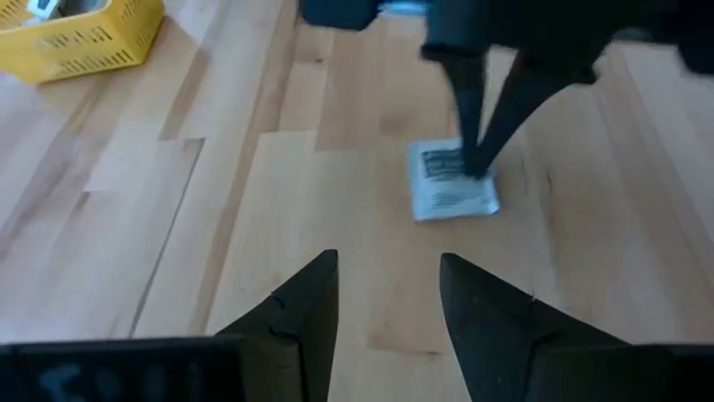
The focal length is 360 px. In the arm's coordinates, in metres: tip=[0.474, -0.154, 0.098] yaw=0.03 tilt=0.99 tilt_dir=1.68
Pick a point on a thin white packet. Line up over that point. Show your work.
Thin white packet: at (450, 195)
Spot straight below the gripper: (402, 339)
Error right in the picture ≈ 0.032 m
Error up in the picture ≈ 0.073 m
Picture right, in the arm's axes = (cos(yaw), sin(yaw)) = (cos(0.03), sin(0.03)) = (1.000, 0.030)
Picture up, in the arm's axes = (-sin(yaw), cos(yaw)) = (-0.030, 1.000)
Move = error right × picture right + error up × picture up = 0.032 × (1.000, 0.030) + 0.073 × (-0.030, 1.000) = (0.030, 0.074) m
Goal = tip + move = (0.474, -0.154) + (0.030, 0.074) = (0.504, -0.080) m
Distance to move = √(0.030² + 0.074²) = 0.080 m
Already lined up (within 0.02 m)? 0.080 ≥ 0.02, so no
